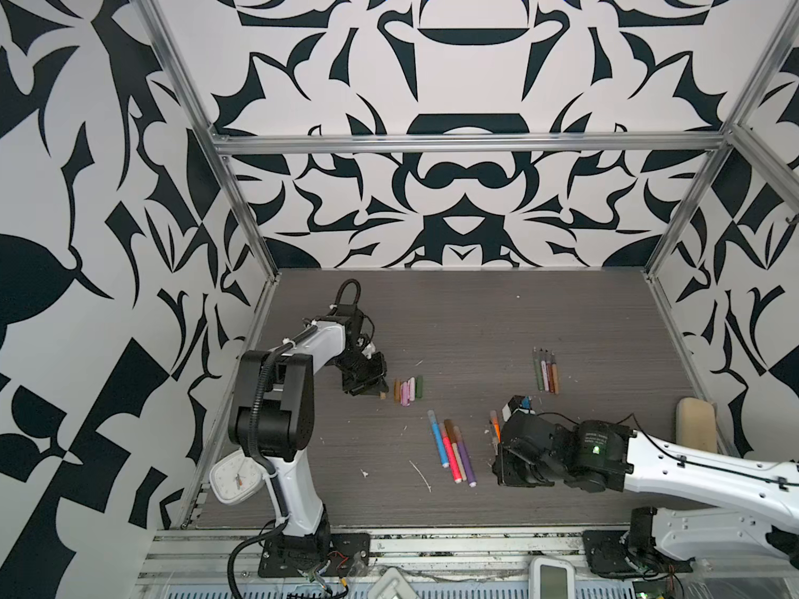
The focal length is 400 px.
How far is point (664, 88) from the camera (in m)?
0.87
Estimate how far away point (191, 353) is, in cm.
90.5
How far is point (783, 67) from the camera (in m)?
0.81
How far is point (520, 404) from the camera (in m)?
0.70
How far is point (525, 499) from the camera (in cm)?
82.1
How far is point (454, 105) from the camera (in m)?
0.90
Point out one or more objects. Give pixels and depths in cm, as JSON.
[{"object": "brown capped cream pen", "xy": [449, 426], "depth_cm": 90.8}, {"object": "pink fountain pen", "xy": [543, 364], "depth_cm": 101.0}, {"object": "brown pen with pink cap", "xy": [550, 364], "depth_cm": 101.5}, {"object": "green fountain pen", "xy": [537, 363], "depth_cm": 101.8}, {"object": "white rectangular tablet device", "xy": [551, 582], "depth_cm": 68.7}, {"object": "pink red highlighter pen", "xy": [455, 468], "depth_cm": 84.7}]
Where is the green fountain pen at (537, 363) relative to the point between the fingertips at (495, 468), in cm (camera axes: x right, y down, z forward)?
13.9, -15.7, 27.8
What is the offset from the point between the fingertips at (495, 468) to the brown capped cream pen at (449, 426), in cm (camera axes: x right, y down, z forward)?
-8.3, -2.9, 16.8
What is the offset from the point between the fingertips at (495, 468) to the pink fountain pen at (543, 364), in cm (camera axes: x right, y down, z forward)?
15.3, -15.4, 27.0
